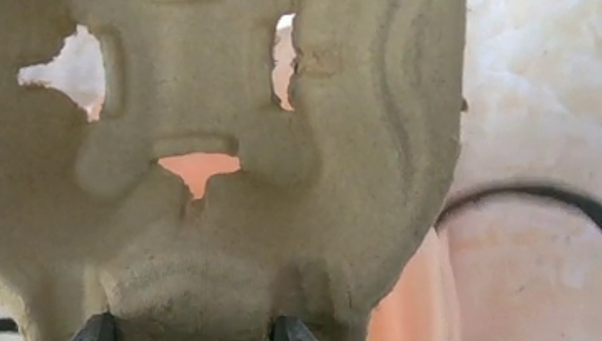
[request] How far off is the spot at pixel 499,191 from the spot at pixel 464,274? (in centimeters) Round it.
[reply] Roughly 5cm.
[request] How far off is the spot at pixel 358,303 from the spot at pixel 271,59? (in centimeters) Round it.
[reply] Roughly 6cm.
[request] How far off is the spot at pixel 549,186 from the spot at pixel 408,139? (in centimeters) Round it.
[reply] Roughly 33cm.
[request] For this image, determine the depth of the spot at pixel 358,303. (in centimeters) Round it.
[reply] Close to 14cm.
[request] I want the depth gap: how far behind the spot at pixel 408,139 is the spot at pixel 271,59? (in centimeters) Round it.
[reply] My estimate is 3cm.
